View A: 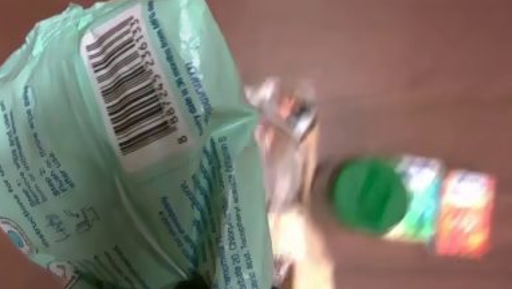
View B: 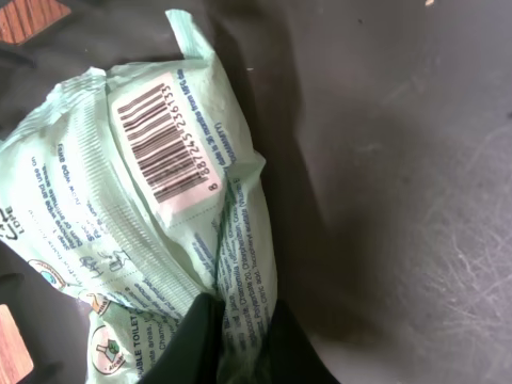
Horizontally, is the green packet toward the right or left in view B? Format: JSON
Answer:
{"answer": "left"}
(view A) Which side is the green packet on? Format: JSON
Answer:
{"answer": "left"}
